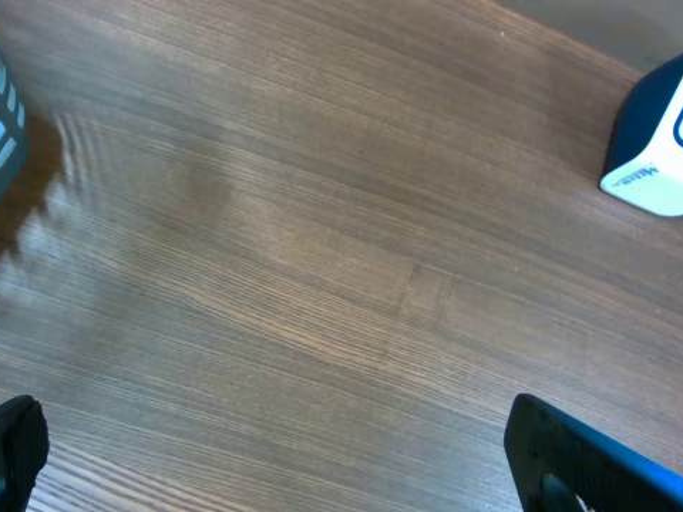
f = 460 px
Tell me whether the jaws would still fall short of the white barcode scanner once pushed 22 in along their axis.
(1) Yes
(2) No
(2) No
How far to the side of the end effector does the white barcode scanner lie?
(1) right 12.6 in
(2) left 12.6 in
(1) right 12.6 in
